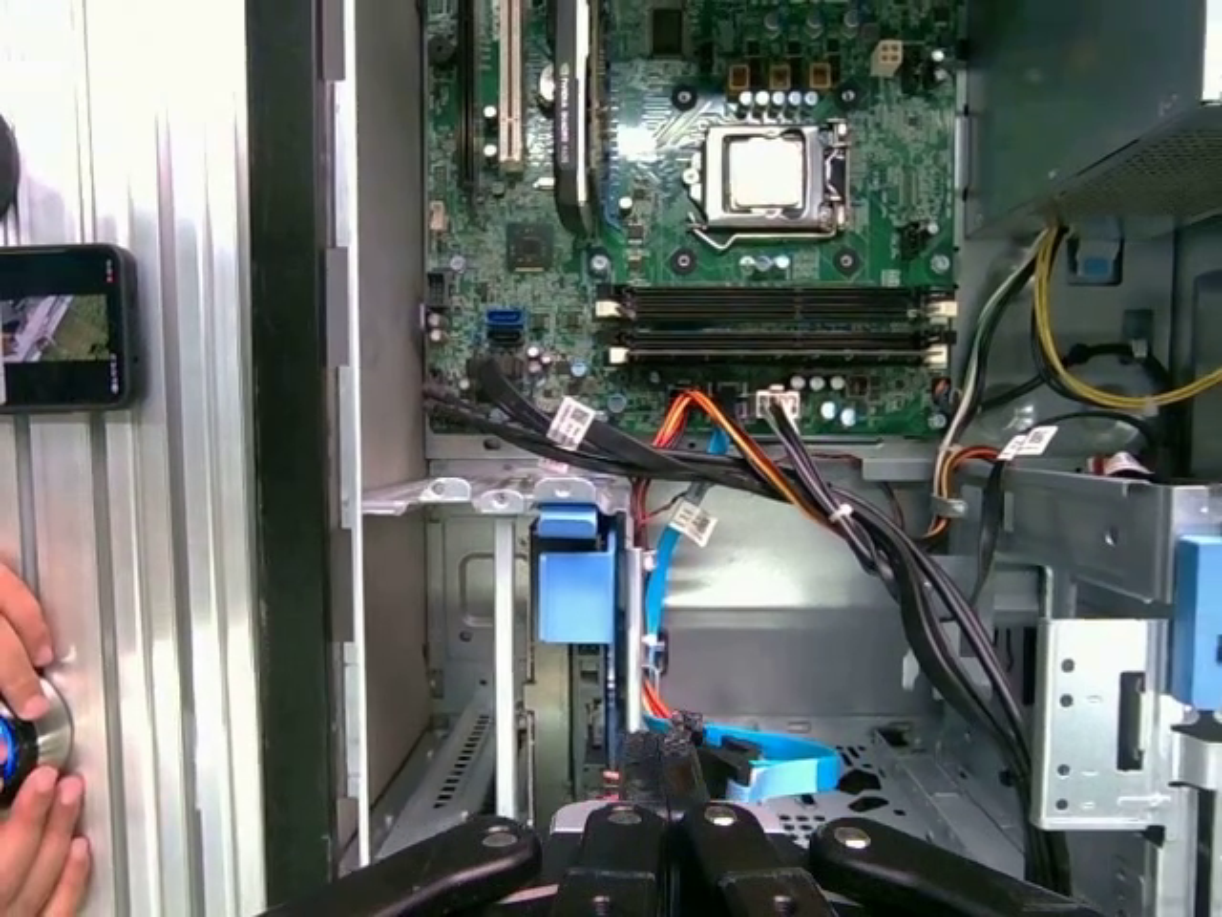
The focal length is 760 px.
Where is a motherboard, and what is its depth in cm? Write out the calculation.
Pixel: (690, 191)
Edges: (429, 215), (954, 218)
Size in pixels = √((954 - 429)² + (218 - 215)²) = 525 px
Real size ≈ 24.2 cm
Depth = focal length · real size / size in pixels = 760 · 24.2 / 525 = 35.0 cm
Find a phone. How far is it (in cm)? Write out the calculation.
Pixel: (65, 295)
Edges: (68, 247), (68, 409)
Size in pixels = 409 - 247 = 162 px
Real size ≈ 7.8 cm
Depth = focal length · real size / size in pixels = 760 · 7.8 / 162 = 36.6 cm
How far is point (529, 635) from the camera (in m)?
0.221
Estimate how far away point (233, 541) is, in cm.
37.9
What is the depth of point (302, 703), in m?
0.203
